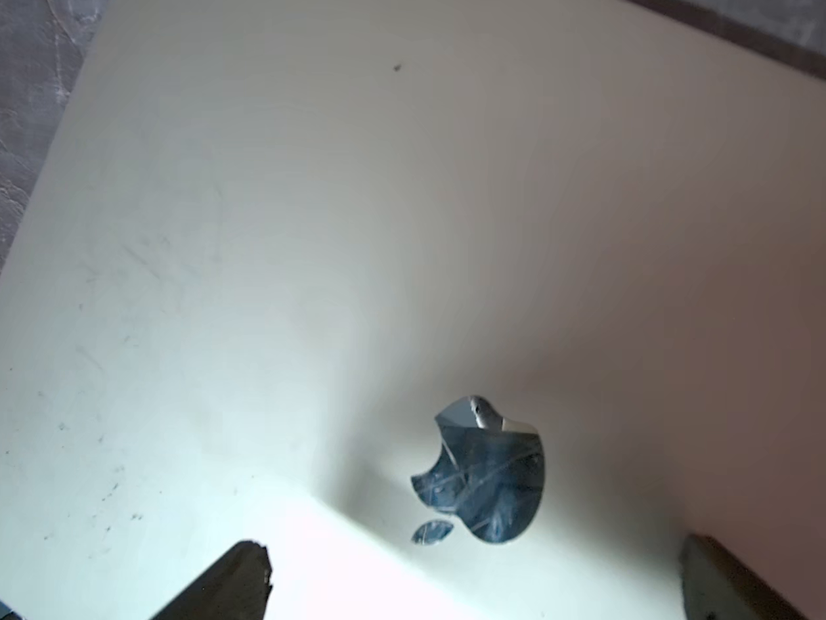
Prompt: Looking at the image, how far left or right of the fingertips is the laptop lid seen at (389, 235)?
Response: left: 2.1 centimeters

Prompt: What's the along-axis gap between the gripper tips and the laptop lid seen at (389, 235)?
Response: 4.9 centimeters

